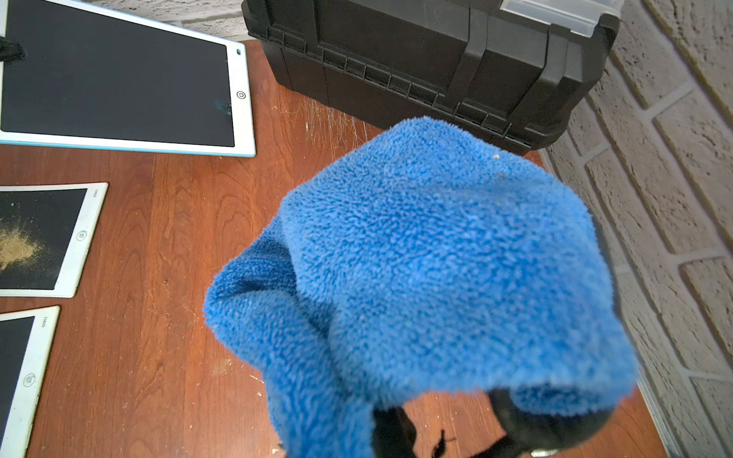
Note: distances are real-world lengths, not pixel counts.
Euclidean distance the spot at (107, 316) to the spot at (222, 386) = 6.8 inches
camera-to-spot at (451, 35) distance = 9.3 inches
the spot at (224, 110) z-depth = 15.3 inches
direct distance the spot at (238, 118)–the spot at (224, 110) = 0.8 inches
depth offset the spot at (238, 118) relative to the spot at (107, 316) = 3.0 inches
